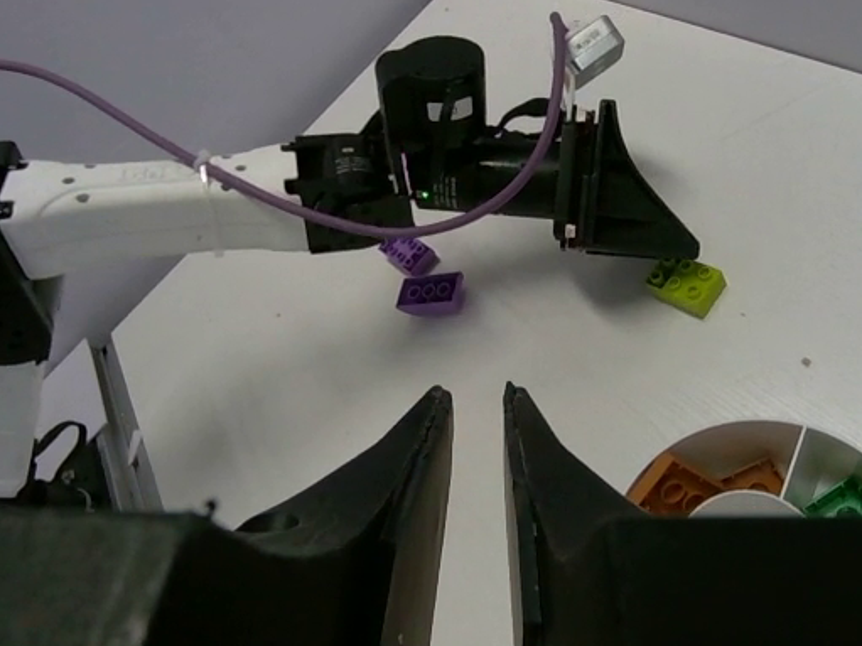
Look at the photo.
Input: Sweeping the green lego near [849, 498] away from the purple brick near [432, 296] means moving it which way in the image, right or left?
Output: right
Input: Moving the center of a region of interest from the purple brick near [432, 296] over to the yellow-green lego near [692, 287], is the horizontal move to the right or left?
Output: right
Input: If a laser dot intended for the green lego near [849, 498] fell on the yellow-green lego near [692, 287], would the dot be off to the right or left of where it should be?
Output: left
